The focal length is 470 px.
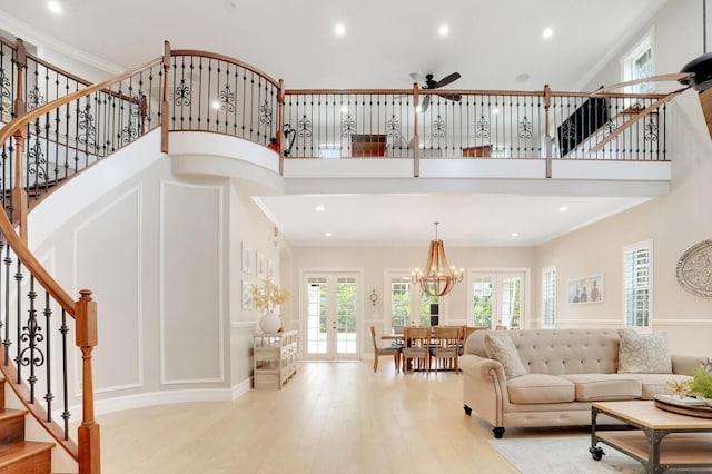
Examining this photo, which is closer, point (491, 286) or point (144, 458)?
point (144, 458)

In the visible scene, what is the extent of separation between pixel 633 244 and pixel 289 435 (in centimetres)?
608

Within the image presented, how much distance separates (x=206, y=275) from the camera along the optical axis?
19.5 feet

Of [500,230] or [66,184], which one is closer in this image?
[66,184]

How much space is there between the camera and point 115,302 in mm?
5273

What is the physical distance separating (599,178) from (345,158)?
361 centimetres

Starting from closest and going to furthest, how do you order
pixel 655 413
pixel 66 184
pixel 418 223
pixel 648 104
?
1. pixel 655 413
2. pixel 66 184
3. pixel 648 104
4. pixel 418 223

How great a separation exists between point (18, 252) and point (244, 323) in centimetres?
395

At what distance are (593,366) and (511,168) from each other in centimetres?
285

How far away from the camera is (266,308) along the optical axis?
25.4 feet

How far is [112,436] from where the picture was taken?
4230 millimetres

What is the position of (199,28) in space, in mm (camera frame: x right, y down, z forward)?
(-2401, -3205, 7148)

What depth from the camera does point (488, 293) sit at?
12039 mm

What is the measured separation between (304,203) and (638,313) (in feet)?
18.0

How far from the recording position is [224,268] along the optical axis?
602 centimetres

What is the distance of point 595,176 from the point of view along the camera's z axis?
661 centimetres

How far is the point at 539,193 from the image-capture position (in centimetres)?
663

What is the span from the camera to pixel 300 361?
11.2 meters

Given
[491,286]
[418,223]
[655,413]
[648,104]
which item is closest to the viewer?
[655,413]

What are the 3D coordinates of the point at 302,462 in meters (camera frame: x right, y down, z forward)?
(-0.42, 1.74, 3.58)

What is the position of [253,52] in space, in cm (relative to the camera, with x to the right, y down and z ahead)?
(-175, -314, 793)

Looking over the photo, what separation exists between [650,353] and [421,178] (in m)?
3.44
